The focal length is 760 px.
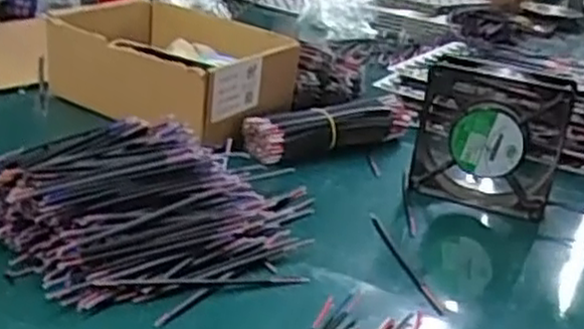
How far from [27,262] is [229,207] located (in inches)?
6.04

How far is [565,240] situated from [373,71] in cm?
49.1

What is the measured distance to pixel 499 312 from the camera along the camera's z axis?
1.720 ft

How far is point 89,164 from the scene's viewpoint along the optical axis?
0.549m

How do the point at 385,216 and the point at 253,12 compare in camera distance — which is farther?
the point at 253,12

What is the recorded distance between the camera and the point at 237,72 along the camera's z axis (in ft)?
2.435

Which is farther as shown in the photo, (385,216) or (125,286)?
(385,216)

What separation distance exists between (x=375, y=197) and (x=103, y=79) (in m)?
0.311

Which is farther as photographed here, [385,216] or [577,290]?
[385,216]

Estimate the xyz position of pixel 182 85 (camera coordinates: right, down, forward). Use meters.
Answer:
(-0.104, -0.076, 0.726)

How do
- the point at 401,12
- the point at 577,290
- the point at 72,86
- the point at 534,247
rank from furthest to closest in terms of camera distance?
the point at 401,12
the point at 72,86
the point at 534,247
the point at 577,290

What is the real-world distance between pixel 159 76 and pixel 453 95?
13.46 inches

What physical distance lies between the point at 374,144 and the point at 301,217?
0.217 m

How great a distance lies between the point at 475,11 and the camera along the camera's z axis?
1.486 m

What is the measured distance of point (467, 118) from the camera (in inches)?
26.02

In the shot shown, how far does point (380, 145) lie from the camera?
0.804 m

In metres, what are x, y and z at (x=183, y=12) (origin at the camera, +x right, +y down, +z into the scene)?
(-0.130, -0.182, 0.913)

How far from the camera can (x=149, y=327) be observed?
460 millimetres

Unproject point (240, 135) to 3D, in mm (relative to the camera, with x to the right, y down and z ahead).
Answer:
(-51, -29, 753)

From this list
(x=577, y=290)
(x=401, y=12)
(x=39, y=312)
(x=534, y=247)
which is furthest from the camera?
(x=401, y=12)

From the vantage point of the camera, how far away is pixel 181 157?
589 millimetres

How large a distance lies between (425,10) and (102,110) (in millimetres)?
905

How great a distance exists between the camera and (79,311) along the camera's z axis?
1.531 feet
